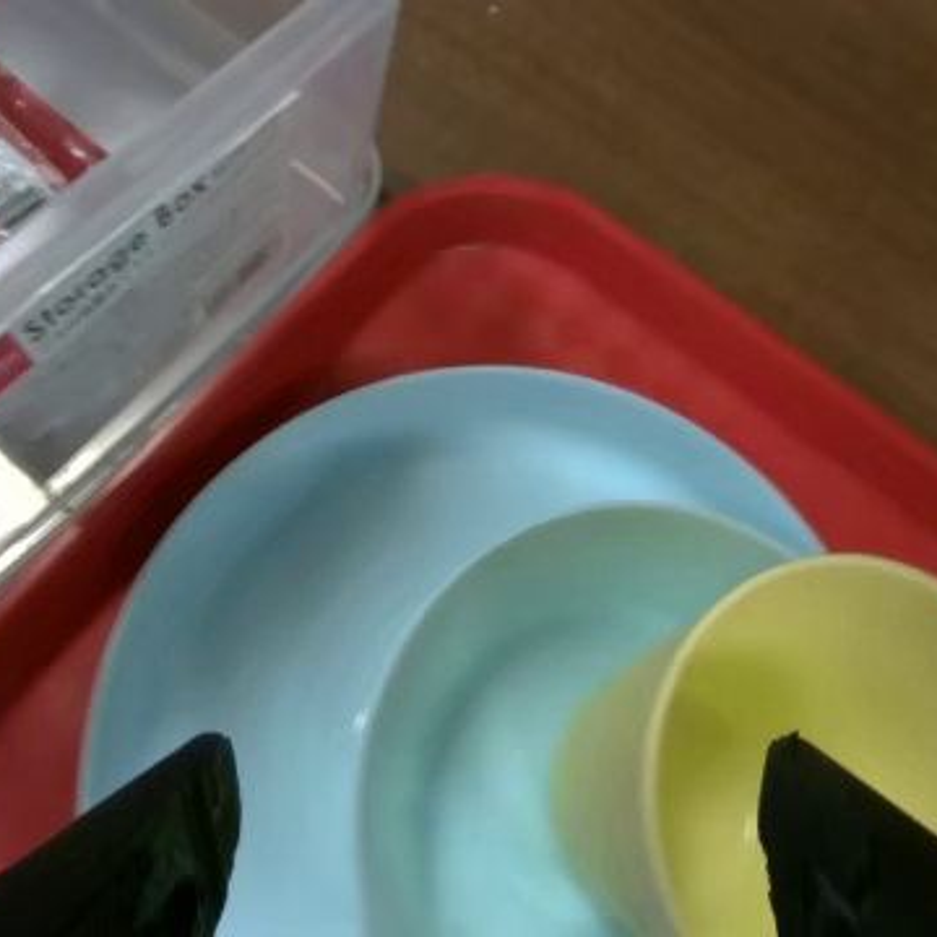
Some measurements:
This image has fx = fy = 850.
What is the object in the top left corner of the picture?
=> A clear plastic storage box
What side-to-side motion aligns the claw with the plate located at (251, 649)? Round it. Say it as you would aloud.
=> Left: six centimetres.
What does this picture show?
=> A red tray on a brown wooden surface holds stacked pastel dishes and a cup, with a clear plastic container beside it and dark gripper fingers at the bottom edge.
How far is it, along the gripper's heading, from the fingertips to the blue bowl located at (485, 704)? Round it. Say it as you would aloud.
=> Nine centimetres.
